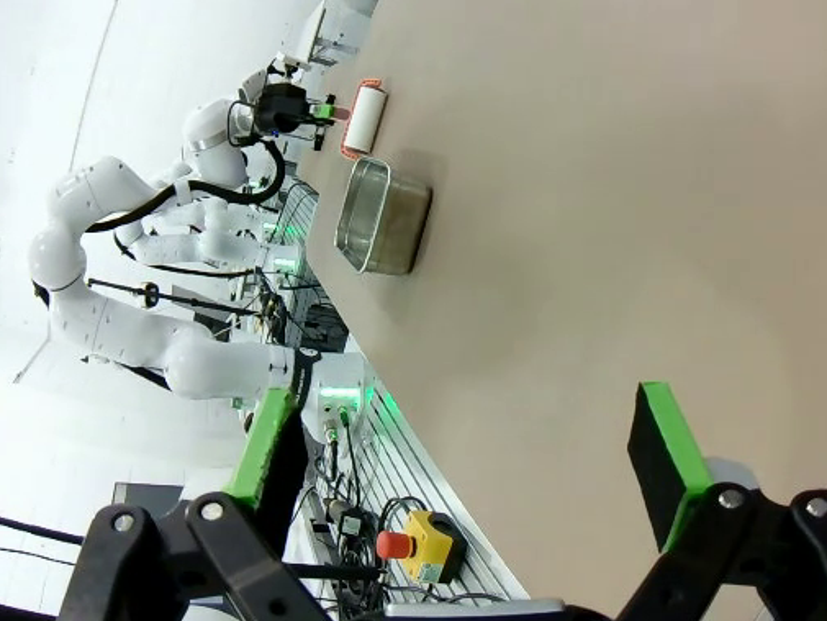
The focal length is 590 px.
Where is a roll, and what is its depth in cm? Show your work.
Location: (364, 125)
Endpoints: (355, 151), (374, 87)
Size in pixels = sqrt((374 - 355)^2 + (151 - 87)^2) = 67 px
Real size ≈ 10.9 cm
Depth = focal length * real size / size in pixels = 590 * 10.9 / 67 = 96.0 cm
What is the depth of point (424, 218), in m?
0.659
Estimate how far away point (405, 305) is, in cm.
65.7
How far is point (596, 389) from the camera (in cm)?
34.8
